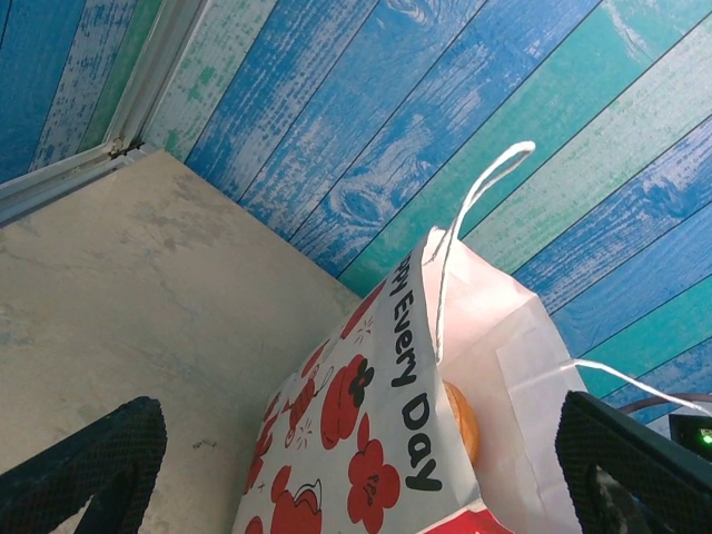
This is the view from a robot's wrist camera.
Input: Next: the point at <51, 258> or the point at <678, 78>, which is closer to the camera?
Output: The point at <51, 258>.
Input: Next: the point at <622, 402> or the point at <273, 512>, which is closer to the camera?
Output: The point at <273, 512>.
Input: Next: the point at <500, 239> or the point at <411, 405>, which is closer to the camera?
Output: The point at <411, 405>.
